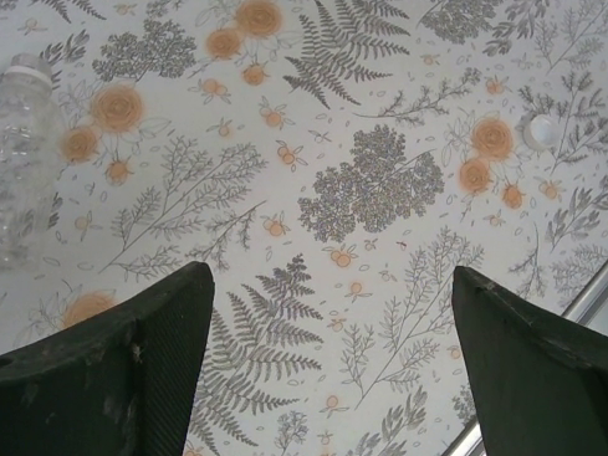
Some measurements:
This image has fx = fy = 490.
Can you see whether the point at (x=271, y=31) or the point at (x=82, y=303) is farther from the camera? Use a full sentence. From the camera's viewpoint, the farther of the point at (x=271, y=31) and the point at (x=82, y=303) is the point at (x=271, y=31).
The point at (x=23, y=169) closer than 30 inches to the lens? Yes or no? Yes.
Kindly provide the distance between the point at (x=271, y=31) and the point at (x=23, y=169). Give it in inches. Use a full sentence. distance from the point at (x=271, y=31) to the point at (x=23, y=169) is roughly 9.2 inches
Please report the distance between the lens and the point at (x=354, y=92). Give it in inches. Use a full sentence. In this image, the depth of the point at (x=354, y=92) is roughly 16.8 inches.
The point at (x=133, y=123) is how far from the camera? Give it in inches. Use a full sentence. The camera sees the point at (x=133, y=123) at a depth of 15.8 inches.
